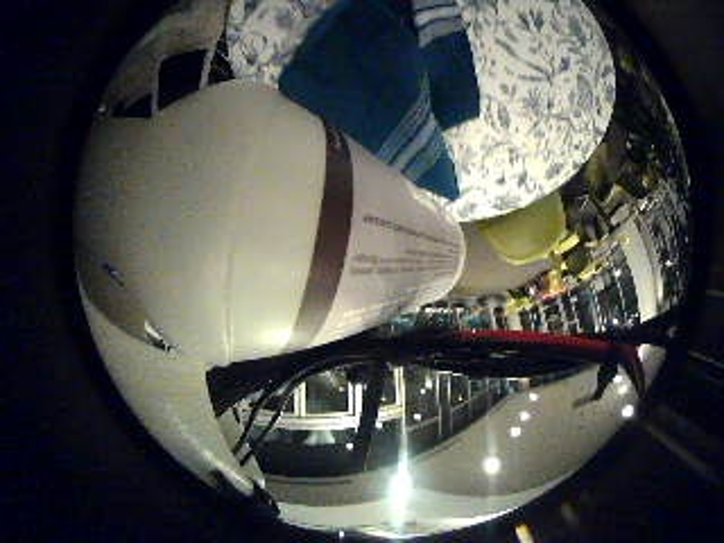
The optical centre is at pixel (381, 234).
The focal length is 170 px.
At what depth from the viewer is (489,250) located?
1840 mm

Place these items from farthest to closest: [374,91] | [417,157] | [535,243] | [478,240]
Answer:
[478,240]
[535,243]
[417,157]
[374,91]

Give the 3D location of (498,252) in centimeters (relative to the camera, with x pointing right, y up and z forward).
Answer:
(58.3, -11.9, 75.9)

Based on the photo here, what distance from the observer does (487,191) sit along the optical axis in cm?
41.0

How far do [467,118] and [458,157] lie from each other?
0.318 ft

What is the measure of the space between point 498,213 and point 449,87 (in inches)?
16.66

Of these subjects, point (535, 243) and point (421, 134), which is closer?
point (421, 134)

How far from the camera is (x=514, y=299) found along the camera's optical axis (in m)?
2.65

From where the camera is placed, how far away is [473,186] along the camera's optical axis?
0.40 m

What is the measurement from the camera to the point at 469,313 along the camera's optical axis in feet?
8.20

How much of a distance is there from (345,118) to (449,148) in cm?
22.0

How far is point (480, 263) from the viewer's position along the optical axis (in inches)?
82.28

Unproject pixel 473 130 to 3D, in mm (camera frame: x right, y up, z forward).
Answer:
(178, 196, 283)

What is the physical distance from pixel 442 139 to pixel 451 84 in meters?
0.11

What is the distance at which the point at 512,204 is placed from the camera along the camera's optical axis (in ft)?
1.48

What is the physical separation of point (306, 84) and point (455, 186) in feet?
0.91

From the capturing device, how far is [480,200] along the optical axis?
0.44 meters

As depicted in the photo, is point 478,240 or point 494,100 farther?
point 478,240

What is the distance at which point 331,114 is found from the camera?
19.9 centimetres

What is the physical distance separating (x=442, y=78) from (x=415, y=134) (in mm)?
122

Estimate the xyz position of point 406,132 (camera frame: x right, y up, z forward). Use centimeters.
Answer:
(2.8, 12.5, 20.1)

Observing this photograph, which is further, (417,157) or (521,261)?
(521,261)

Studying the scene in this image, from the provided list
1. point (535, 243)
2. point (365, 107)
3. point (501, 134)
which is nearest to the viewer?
point (365, 107)
